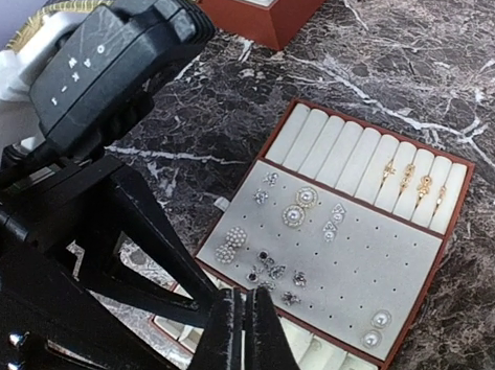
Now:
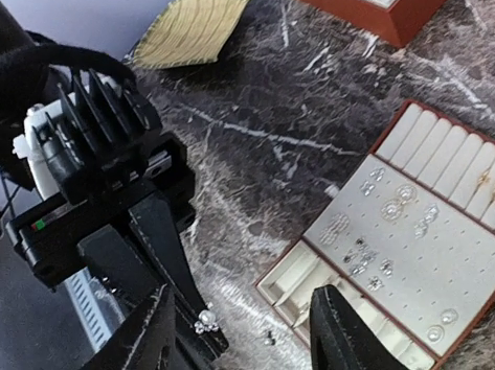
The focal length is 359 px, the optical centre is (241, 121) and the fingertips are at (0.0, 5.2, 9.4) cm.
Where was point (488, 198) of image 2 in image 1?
[396, 189]
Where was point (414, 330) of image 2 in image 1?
[347, 340]
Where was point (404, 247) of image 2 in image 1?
[315, 253]
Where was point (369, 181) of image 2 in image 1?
[263, 188]
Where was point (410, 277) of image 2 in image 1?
[329, 284]
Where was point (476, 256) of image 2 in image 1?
[397, 250]
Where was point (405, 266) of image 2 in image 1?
[320, 273]
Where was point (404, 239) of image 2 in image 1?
[313, 245]
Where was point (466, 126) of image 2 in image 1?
[359, 121]
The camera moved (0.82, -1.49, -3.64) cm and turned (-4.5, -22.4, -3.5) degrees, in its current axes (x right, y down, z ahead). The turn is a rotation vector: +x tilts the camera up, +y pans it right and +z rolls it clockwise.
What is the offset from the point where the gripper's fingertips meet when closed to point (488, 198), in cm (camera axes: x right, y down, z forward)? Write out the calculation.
In image 1: (396, 189)
Lens distortion: too large to triangulate
Estimated depth ≈ 21.5 cm
Right of the camera ≈ 18.0 cm
Down from the camera ≈ 5.6 cm
From the fingertips = (right, down, depth) - fingertips = (18.0, 5.6, 21.5) - (0.0, 5.2, 9.4) = (18.0, 0.4, 12.1) cm
Between the fingers? no
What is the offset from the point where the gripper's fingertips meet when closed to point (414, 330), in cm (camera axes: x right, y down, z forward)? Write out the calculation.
In image 1: (347, 340)
Lens distortion: too large to triangulate
Estimated depth ≈ 19.5 cm
Right of the camera ≈ 11.8 cm
Down from the camera ≈ 14.2 cm
From the fingertips = (right, down, depth) - fingertips = (11.8, 14.2, 19.5) - (0.0, 5.2, 9.4) = (11.8, 9.0, 10.1) cm
Between the fingers? no
